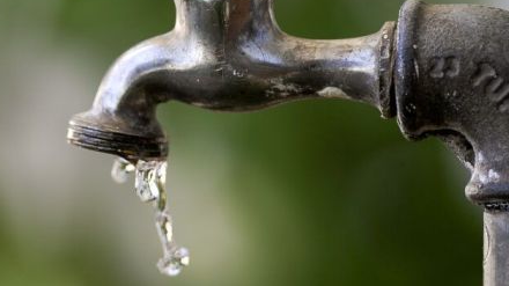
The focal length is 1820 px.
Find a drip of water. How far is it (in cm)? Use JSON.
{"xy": [162, 218], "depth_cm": 55.3}
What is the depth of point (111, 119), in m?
0.530
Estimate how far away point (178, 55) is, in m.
0.525
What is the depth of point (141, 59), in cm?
53.0
